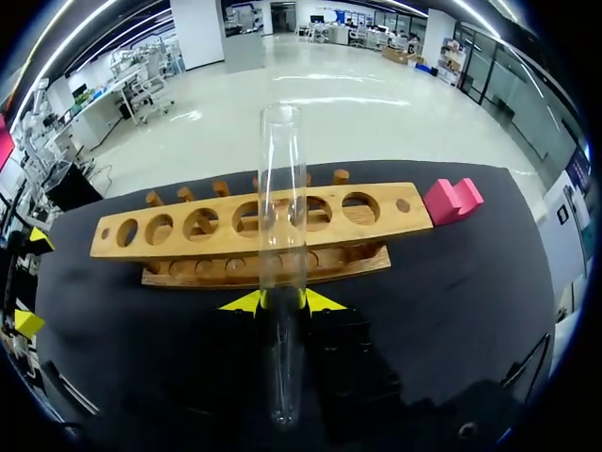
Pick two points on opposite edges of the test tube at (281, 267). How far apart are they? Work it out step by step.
True size ≈ 2.2 cm
Edge pixels: (260, 267), (305, 267)
Size in pixels = 305 − 260 = 45 px
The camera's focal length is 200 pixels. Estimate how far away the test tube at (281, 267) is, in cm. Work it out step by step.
Distance from the camera = focal length × true size / size in pixels = 200 × 2.2 / 45 = 9.8 cm
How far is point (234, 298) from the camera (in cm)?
15.6
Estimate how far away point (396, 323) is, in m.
0.138
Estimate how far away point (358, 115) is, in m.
1.804
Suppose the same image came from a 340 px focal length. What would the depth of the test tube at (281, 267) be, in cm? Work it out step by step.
Distance from the camera = focal length × true size / size in pixels = 340 × 2.2 / 45 = 16.6 cm
